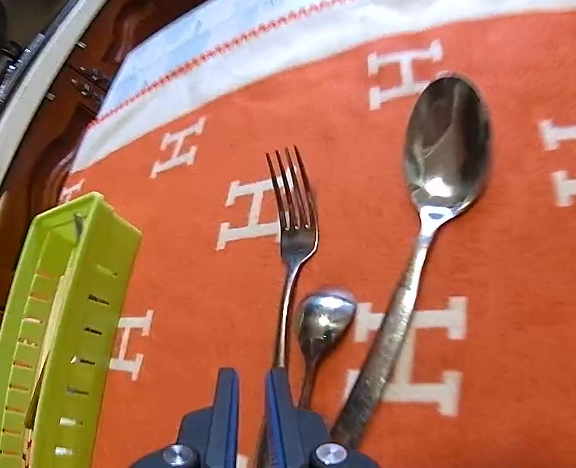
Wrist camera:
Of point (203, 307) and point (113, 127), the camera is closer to point (203, 307).
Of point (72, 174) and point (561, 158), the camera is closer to point (561, 158).
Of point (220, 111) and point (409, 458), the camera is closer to point (409, 458).
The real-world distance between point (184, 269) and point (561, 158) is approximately 8.1 in.
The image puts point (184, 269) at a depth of 8.7 in.
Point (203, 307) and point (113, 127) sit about 10.7 in from each other.
